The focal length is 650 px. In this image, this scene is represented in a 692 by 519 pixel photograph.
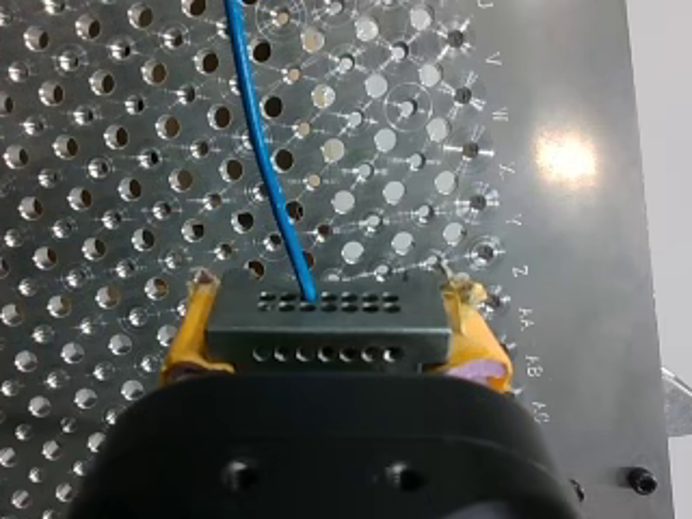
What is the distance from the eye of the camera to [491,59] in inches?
9.98

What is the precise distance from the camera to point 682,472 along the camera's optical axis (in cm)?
28.6

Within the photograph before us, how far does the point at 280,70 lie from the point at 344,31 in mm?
29

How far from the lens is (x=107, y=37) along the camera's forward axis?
0.247 m

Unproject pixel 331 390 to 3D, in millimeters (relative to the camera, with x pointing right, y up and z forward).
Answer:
(-2, -17, 85)

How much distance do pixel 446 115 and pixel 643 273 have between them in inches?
4.07

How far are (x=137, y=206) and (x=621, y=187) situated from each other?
194mm

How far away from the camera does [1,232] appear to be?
259 mm

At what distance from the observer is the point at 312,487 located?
0.070m

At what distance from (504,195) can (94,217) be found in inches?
6.50

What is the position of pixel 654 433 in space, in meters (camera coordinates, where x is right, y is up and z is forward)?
(0.132, -0.075, 0.281)

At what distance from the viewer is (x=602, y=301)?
0.272 meters

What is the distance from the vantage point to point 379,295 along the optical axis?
0.119 m

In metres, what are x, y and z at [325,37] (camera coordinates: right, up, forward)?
(-0.008, 0.085, 0.252)

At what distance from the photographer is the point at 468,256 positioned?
0.886 ft

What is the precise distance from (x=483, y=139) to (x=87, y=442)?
0.210m

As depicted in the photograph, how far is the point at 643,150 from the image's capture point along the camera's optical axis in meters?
0.263
